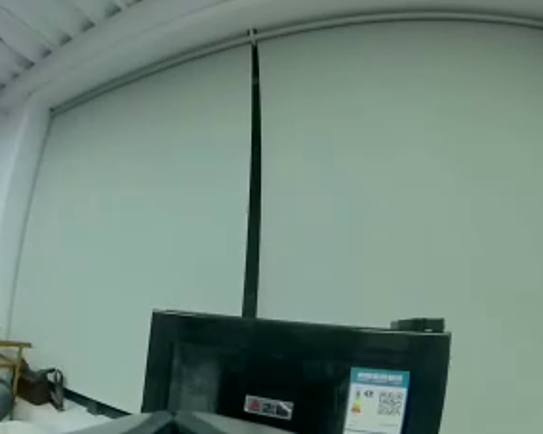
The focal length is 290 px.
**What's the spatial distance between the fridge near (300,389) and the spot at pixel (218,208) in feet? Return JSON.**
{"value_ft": 3.5}

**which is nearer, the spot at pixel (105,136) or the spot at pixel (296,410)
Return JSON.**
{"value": "spot at pixel (296,410)"}

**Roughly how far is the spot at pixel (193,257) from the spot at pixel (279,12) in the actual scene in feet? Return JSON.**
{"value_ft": 4.5}

